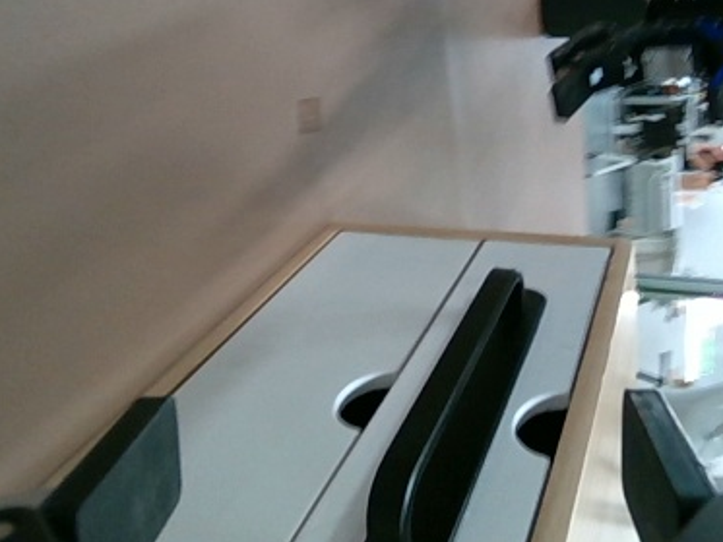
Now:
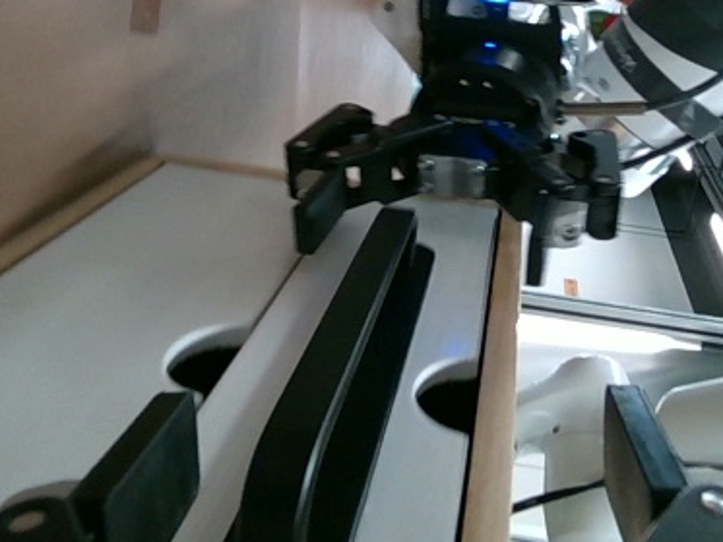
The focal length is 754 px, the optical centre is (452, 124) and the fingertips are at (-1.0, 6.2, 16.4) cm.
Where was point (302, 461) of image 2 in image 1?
[403, 486]
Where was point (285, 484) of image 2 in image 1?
[393, 503]
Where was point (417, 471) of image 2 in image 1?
[506, 489]
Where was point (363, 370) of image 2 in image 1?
[461, 411]
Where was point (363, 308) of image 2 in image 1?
[464, 358]
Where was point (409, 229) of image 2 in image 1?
[513, 284]
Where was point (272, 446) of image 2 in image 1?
[385, 474]
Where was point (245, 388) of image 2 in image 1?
[385, 426]
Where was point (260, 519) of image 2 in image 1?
[377, 528]
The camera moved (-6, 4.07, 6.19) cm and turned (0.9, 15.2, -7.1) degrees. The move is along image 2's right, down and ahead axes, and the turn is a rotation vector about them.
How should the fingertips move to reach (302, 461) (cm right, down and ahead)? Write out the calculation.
Match in image 1: (403, 486)
Lens distortion: small
Without the rotation = (403, 486) rotated by (-0.9, -15.2, 7.1) degrees = (143, 502)
Disparity in x = 143 - 302 = -159 px
Pixels from centre = 143 - 452 = -309 px
Depth = (focal length * move right - pixels from centre * move ahead) / disparity = (754 * (-6) - (-309) * 6.19) / (-159) = (-4524 - (-1912.71)) / (-159) = -2611.29 / (-159) = 16.4 cm
Right of the camera = (x - centre x) * depth / focal length = (302 - 452) * 16.4 / 754 = -3.3 cm
Down from the camera = (y - centre y) * depth / focal length = (461 - 124) * 16.4 / 754 = 7.3 cm
Offset = (right, down, depth) - fingertips = (-3.3, 7.3, 16.4) - (-1.0, 6.2, 16.4) = (-2.3, 1.1, 0.0) cm
Between the fingers? maybe
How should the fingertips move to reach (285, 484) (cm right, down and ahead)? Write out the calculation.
Match in image 1: (393, 503)
Lens distortion: small
Without the rotation = (393, 503) rotated by (-0.9, -15.2, 7.1) degrees = (129, 520)
Disparity in x = 129 - 285 = -156 px
Pixels from centre = 129 - 452 = -323 px
Depth = (focal length * move right - pixels from centre * move ahead) / disparity = (754 * (-6) - (-323) * 6.19) / (-156) = (-4524 - (-1999.37)) / (-156) = -2524.63 / (-156) = 16.2 cm
Right of the camera = (x - centre x) * depth / focal length = (285 - 452) * 16.2 / 754 = -3.6 cm
Down from the camera = (y - centre y) * depth / focal length = (484 - 124) * 16.2 / 754 = 7.7 cm
Offset = (right, down, depth) - fingertips = (-3.6, 7.7, 16.2) - (-1.0, 6.2, 16.4) = (-2.6, 1.5, -0.2) cm
Between the fingers? maybe
